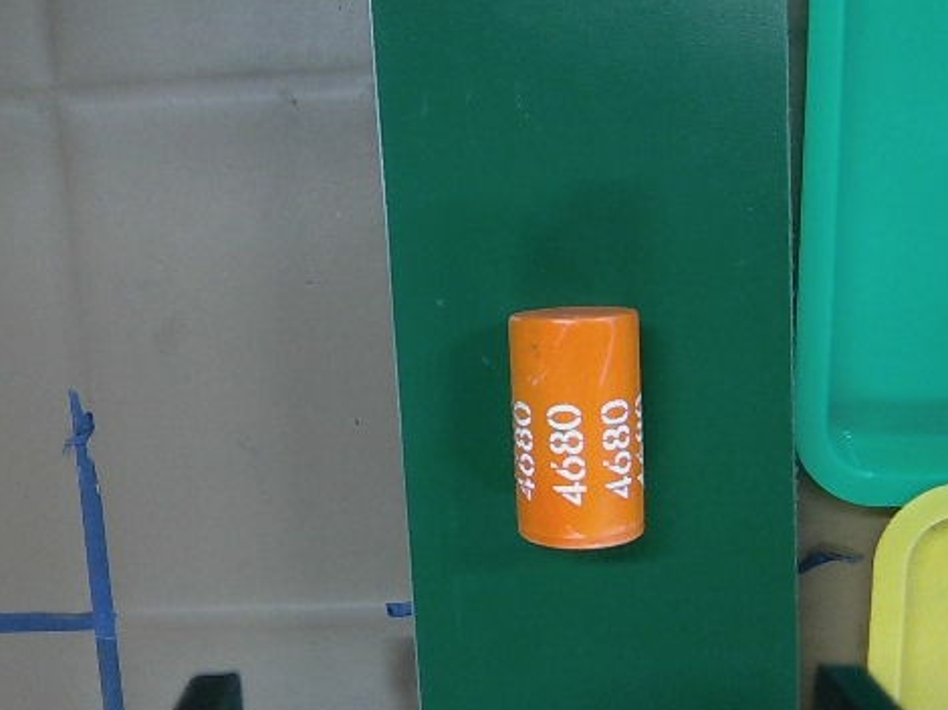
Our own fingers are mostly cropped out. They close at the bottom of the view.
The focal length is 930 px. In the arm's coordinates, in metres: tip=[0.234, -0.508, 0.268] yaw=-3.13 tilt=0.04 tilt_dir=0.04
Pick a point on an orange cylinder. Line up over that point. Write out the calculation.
Orange cylinder: pixel (573, 353)
Going straight down, the gripper lands at: (505, 457)
Gap right in the picture ≈ 0.022 m
Gap up in the picture ≈ 0.042 m
Picture right, in the arm's axes = (cos(yaw), sin(yaw)) = (cos(-3.13), sin(-3.13)) = (-1.000, -0.012)
Picture up, in the arm's axes = (-sin(yaw), cos(yaw)) = (0.012, -1.000)
Move = gap right × picture right + gap up × picture up = 0.022 × (-1.000, -0.012) + 0.042 × (0.012, -1.000) = (-0.021, -0.042) m
New position = tip + move = (0.234, -0.508) + (-0.021, -0.042) = (0.213, -0.550) m
Length of the move = √((-0.021)² + (-0.042)²) = 0.047 m
Lined up to begin with (within 0.02 m)? 0.047 ≥ 0.02, so no
